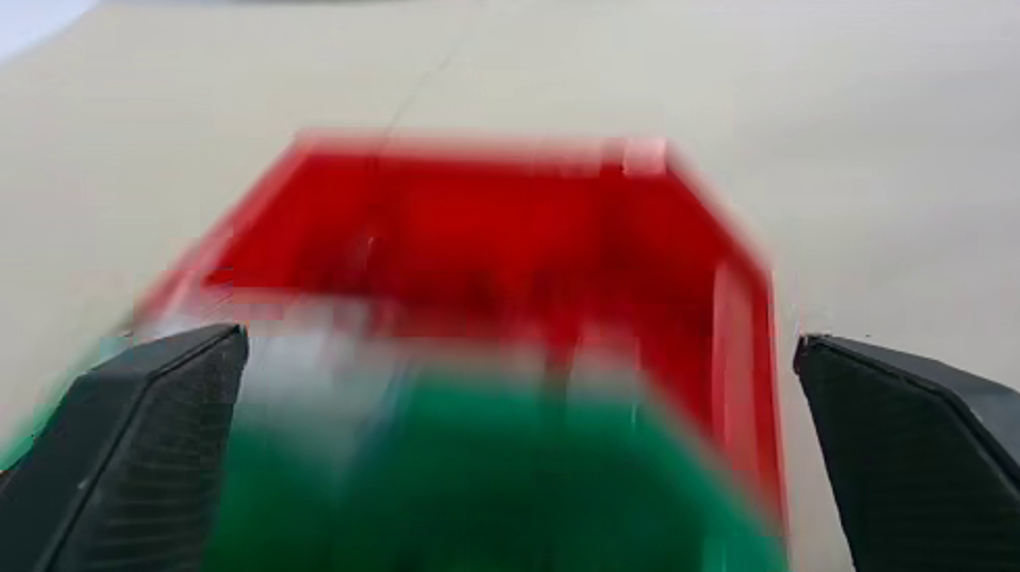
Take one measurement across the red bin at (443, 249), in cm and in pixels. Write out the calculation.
Physical size ≈ 19.4 cm
Endpoints: (249, 191), (773, 350)
Apparent size = √((773 - 249)² + (350 - 191)²) = 548 px
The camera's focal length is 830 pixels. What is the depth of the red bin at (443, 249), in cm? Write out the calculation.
Depth = focal length · physical size / apparent size = 830 · 19.4 / 548 = 29.4 cm
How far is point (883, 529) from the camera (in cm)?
8.2
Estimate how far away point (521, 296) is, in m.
0.310
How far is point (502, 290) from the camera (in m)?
0.315
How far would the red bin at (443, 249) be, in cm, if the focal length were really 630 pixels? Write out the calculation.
Depth = focal length · physical size / apparent size = 630 · 19.4 / 548 = 22.3 cm
